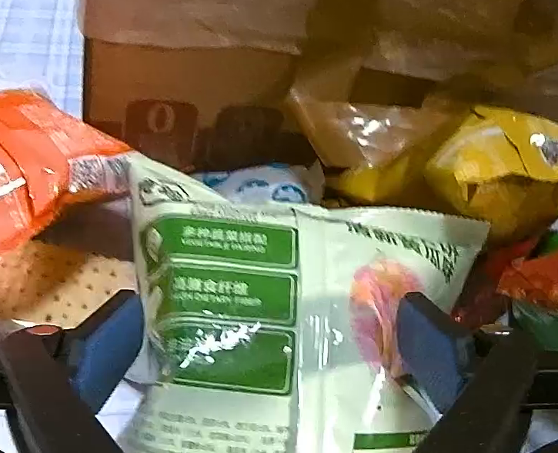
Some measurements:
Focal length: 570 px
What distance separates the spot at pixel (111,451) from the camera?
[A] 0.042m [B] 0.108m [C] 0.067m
C
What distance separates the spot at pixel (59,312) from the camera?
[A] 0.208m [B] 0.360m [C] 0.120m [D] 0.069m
A
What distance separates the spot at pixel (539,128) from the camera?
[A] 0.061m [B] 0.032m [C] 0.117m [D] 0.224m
D
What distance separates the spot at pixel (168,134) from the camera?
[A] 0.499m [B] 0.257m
B
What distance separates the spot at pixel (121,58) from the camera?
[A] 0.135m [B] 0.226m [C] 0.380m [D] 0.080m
B
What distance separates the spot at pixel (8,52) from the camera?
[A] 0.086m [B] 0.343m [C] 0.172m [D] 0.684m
B
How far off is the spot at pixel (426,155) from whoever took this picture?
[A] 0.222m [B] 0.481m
A
